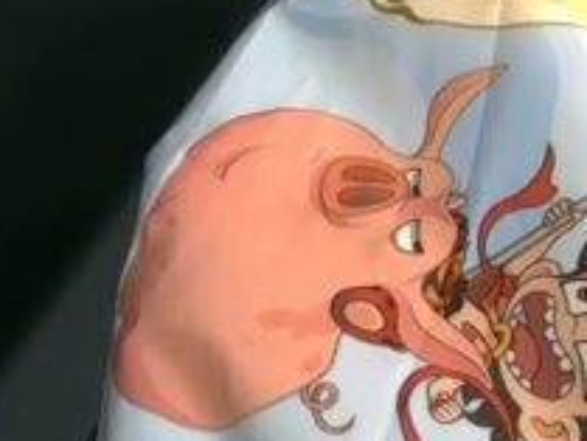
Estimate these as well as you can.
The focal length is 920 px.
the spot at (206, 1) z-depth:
356mm
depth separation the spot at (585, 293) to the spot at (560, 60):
24mm
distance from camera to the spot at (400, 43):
135mm
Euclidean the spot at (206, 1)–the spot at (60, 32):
53mm
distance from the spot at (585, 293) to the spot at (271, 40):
61mm
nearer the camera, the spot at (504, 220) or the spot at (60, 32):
the spot at (504, 220)
